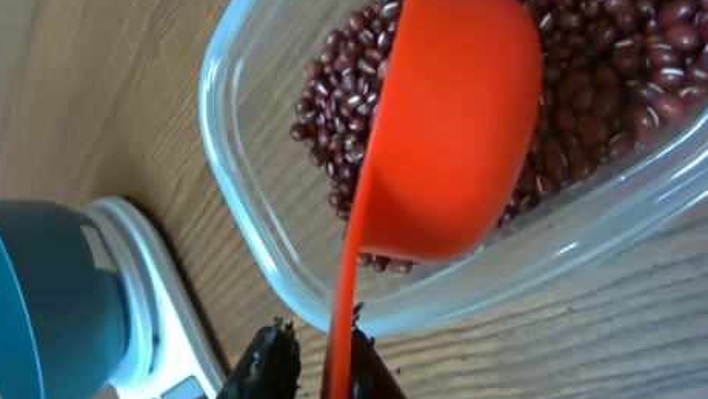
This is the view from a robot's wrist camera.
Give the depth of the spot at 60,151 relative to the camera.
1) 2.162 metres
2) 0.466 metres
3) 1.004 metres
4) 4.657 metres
2
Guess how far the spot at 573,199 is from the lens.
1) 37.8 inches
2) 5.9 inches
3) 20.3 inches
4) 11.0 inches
2
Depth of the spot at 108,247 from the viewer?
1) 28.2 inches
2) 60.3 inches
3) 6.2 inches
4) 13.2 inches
4
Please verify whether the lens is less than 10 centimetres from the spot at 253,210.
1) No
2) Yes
1
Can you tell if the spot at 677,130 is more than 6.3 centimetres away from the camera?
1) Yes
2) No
1
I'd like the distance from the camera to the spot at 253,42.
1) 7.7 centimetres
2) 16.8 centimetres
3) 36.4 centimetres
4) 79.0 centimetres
2
